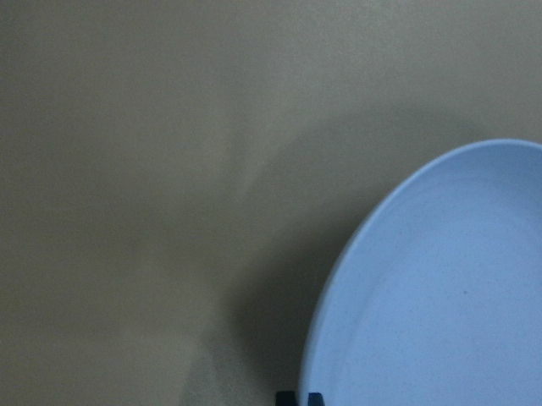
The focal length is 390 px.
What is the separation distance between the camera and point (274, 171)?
0.192m

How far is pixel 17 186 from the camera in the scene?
16.0 centimetres

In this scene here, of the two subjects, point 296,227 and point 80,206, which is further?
point 296,227

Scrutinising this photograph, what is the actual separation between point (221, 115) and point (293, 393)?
12.4cm

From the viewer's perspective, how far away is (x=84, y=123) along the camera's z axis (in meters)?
0.167

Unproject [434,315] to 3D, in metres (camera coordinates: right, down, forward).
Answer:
(0.079, 0.054, 0.192)

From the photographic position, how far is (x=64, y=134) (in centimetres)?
16.5

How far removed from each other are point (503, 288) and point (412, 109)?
10.8cm

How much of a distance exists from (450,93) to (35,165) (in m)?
0.214

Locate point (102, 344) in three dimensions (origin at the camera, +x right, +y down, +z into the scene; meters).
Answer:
(-0.073, 0.060, 0.169)

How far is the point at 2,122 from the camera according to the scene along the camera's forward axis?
0.158m

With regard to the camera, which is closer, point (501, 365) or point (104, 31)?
point (104, 31)

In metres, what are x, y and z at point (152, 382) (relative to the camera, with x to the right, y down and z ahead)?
(-0.053, 0.079, 0.175)

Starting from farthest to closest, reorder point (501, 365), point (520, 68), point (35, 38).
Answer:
point (520, 68) → point (501, 365) → point (35, 38)

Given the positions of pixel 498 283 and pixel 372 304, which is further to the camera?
pixel 498 283

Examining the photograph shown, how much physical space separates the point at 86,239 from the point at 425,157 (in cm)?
17.7

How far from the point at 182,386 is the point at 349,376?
0.075 m

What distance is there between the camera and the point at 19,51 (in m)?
0.160

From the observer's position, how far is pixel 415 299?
0.189 metres

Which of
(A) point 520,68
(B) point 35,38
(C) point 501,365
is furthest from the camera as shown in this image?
(A) point 520,68

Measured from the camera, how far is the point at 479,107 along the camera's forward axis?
230 millimetres

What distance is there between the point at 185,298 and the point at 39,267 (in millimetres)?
61

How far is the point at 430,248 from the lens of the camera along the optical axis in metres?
0.192
